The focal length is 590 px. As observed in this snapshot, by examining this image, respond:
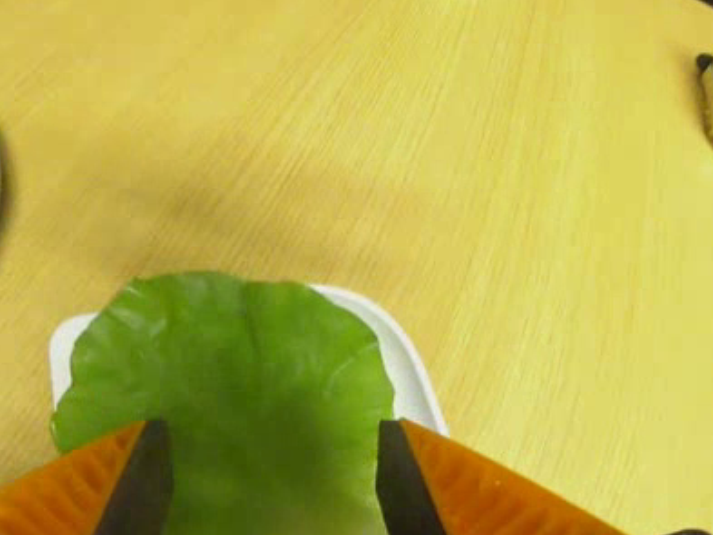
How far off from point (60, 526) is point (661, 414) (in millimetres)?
258

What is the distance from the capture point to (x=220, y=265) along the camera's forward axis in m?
0.254

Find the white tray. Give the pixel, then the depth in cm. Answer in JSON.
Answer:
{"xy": [407, 347], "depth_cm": 23.6}

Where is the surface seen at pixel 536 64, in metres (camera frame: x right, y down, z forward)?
(0.123, -0.150, 0.361)

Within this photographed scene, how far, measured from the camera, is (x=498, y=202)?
296mm

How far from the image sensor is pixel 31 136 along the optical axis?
0.267 metres

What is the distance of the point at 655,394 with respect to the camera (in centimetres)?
25.8

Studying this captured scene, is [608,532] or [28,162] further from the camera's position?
[28,162]

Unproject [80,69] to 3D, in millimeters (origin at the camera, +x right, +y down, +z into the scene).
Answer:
(-156, -126, 294)

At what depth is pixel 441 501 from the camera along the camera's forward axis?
0.113 m

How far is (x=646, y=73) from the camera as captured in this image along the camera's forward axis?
38.2cm

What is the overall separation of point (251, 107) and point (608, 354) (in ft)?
0.761

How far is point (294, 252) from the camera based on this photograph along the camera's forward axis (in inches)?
10.38

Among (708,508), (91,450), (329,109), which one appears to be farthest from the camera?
(329,109)

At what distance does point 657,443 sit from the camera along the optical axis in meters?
0.245

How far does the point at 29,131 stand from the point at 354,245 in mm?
181

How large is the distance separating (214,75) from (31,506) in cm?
27.8

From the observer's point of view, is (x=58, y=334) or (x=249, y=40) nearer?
(x=58, y=334)
